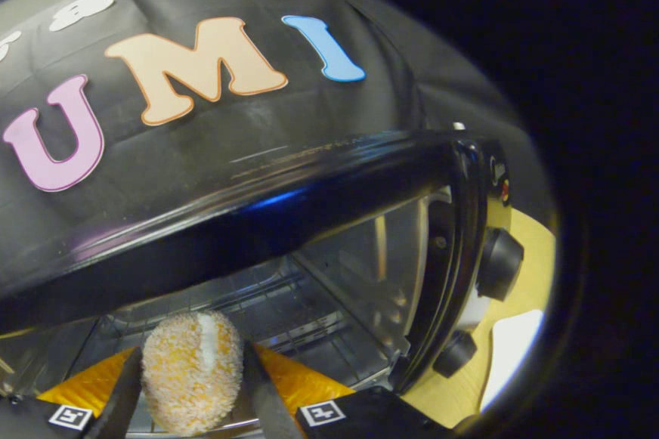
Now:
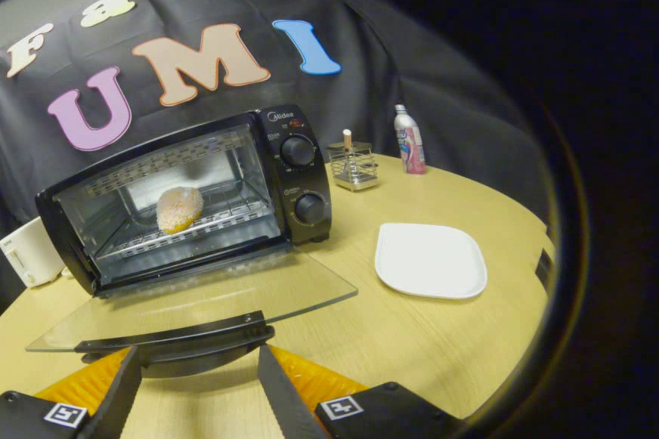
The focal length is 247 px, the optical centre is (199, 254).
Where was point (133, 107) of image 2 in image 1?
[106, 129]
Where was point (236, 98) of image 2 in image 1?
[245, 112]
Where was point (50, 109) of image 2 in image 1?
[5, 136]
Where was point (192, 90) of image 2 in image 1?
[186, 101]
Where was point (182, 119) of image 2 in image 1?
[173, 143]
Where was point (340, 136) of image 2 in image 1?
hidden
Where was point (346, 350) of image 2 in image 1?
out of view
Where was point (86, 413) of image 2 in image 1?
on the gripper
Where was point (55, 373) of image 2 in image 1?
out of view
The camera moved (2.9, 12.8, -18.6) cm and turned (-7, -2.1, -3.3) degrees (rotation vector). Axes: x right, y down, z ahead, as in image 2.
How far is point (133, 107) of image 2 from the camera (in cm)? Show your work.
Match in image 1: (106, 129)
Lens distortion: too large to triangulate
Estimated depth ≈ 60.1 cm
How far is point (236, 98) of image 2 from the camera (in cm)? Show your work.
Match in image 1: (245, 112)
Lens distortion: too large to triangulate
Estimated depth ≈ 57.4 cm
